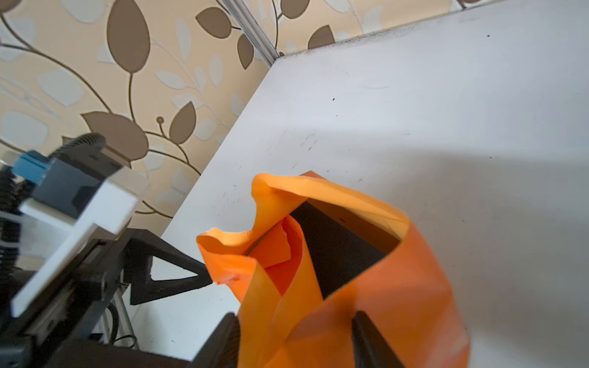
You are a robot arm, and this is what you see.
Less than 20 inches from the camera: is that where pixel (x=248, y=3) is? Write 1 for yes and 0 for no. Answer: 0
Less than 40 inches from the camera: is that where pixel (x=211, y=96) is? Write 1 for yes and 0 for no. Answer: 1
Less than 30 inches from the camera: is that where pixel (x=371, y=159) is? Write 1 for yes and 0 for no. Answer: 1
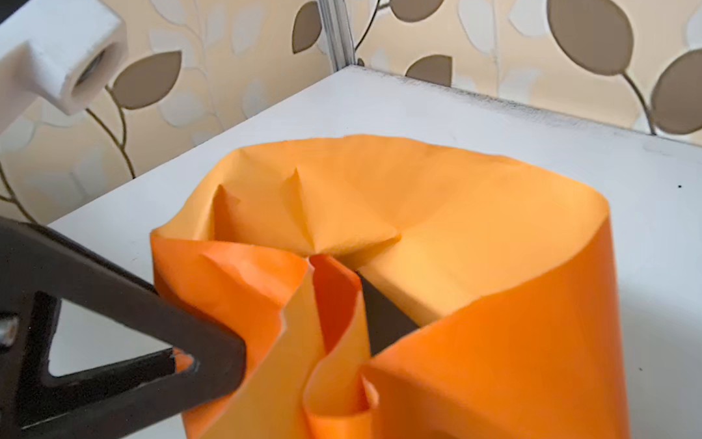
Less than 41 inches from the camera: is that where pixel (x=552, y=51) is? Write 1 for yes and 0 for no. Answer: 1
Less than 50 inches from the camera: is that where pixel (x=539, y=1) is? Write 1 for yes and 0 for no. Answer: 1
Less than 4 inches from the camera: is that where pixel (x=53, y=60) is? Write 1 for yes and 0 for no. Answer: 0
